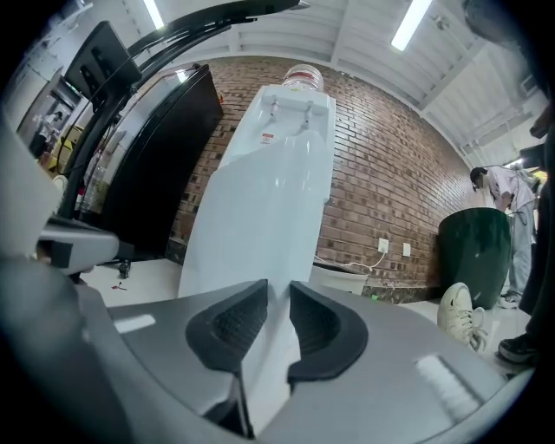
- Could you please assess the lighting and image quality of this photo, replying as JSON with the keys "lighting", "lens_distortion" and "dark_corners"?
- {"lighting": "bright indoor lighting", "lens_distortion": "strong fisheye curvature", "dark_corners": true}
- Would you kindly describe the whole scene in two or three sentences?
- This is a wide, curved view of an indoor space, with a tall white water dispenser standing in front of a brick wall. A black cabinet-like object is on the left, while a large dark green container and a person in light clothing are on the right. The gripper's grey body and black fingertips fill the lower part of the view.
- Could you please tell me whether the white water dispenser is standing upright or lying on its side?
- The white water dispenser is standing upright.
- Does the gap between the lens and the brick wall seen at (381, 173) exceed 50 cm? Yes or no?
- yes
